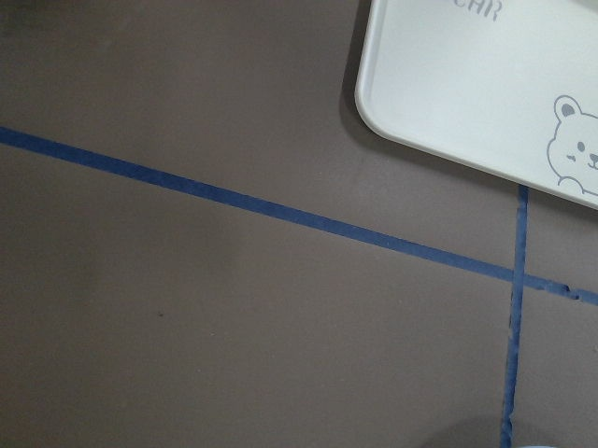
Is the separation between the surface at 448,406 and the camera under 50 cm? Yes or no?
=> Yes
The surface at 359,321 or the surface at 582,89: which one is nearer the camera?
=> The surface at 359,321
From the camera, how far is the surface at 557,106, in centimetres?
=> 37.8 cm
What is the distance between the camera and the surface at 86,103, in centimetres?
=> 27.5 cm
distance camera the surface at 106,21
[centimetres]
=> 28.9 cm
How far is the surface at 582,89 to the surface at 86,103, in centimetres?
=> 41.0 cm
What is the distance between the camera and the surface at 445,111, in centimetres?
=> 34.3 cm
